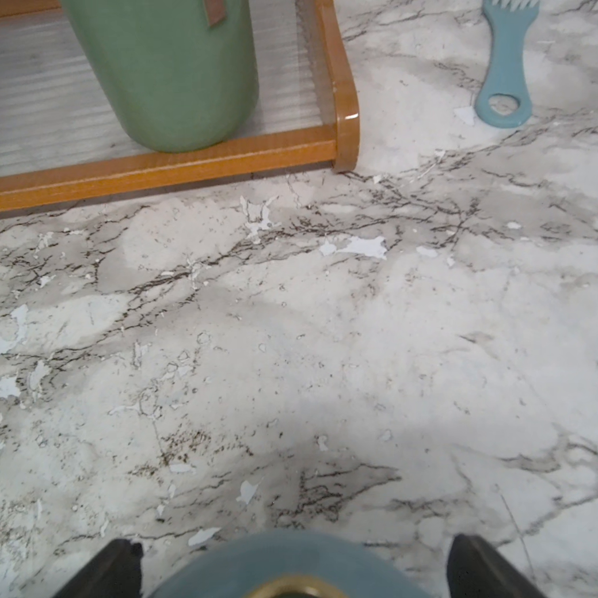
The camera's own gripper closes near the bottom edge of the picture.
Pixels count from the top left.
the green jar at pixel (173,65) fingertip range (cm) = 17.8
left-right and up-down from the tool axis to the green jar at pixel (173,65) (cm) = left by 5.2, up by 11.2
